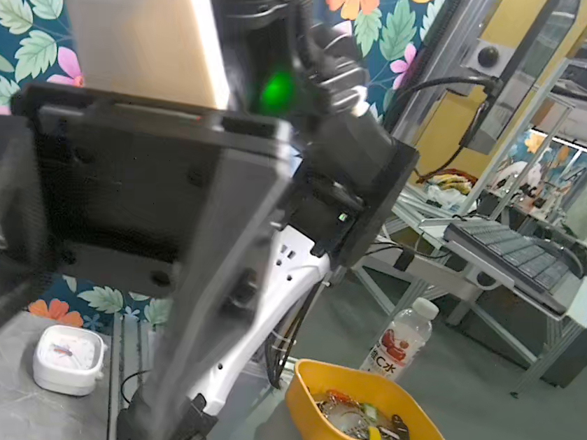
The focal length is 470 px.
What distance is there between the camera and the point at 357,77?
0.956 feet

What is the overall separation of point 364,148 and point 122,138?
0.939 ft

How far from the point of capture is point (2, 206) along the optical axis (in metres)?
0.129

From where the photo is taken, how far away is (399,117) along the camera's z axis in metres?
0.752

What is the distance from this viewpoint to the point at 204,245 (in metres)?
0.135

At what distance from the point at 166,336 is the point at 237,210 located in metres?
0.040

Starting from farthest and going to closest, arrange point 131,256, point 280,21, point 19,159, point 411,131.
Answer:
point 411,131 → point 280,21 → point 131,256 → point 19,159

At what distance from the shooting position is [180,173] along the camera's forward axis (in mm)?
155

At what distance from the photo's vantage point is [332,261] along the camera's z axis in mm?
495

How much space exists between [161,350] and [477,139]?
0.609 meters

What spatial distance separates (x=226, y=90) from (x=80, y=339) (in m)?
0.547

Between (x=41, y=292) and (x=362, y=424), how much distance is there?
0.757 m

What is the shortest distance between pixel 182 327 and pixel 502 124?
2.278 feet

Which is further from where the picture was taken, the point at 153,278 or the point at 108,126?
the point at 153,278

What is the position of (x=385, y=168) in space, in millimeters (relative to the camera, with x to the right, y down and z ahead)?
(75, -42, 475)

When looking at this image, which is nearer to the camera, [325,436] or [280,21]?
[280,21]

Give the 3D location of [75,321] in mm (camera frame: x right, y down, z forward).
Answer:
(-376, 165, 742)

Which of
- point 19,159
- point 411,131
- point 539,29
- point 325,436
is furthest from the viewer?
point 411,131

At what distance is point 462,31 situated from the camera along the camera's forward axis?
0.739m

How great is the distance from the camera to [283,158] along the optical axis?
5.92 inches

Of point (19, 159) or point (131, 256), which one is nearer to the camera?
point (19, 159)

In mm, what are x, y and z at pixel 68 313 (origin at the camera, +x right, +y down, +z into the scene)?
(-385, 151, 733)

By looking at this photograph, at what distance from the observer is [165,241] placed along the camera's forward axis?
0.172 meters
